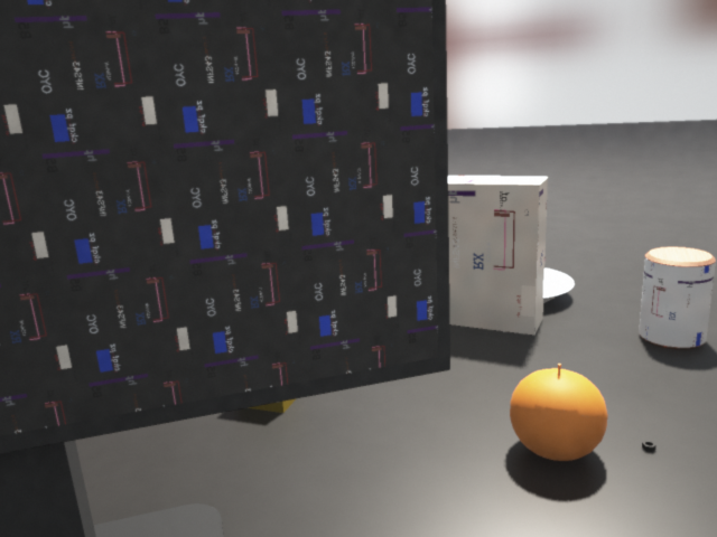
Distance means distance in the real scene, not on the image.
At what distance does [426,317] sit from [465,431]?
0.748 feet

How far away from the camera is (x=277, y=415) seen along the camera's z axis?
0.615m

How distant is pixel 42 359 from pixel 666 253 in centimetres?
68.1

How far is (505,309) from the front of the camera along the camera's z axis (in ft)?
2.573

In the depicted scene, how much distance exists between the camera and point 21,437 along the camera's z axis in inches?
13.12

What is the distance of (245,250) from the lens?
342 millimetres

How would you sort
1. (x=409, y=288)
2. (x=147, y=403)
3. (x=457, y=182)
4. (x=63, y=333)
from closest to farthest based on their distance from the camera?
(x=63, y=333) < (x=147, y=403) < (x=409, y=288) < (x=457, y=182)

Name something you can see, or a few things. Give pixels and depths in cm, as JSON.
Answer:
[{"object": "box", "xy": [497, 252], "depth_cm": 76.7}, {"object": "can", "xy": [677, 298], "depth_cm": 69.5}]

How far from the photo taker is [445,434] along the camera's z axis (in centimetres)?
56.5

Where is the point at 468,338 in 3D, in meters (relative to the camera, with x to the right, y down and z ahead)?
(0.146, 0.093, 0.780)

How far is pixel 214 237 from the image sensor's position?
33.5cm

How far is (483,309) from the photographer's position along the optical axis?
798 mm

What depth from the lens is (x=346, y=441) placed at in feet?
1.845

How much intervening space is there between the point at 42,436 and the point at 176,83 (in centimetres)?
21.5

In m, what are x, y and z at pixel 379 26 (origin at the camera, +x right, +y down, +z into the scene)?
(0.012, -0.136, 0.331)

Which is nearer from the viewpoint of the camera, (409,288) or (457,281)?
(409,288)

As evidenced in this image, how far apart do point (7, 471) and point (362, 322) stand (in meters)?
0.229

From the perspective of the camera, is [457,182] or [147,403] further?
[457,182]
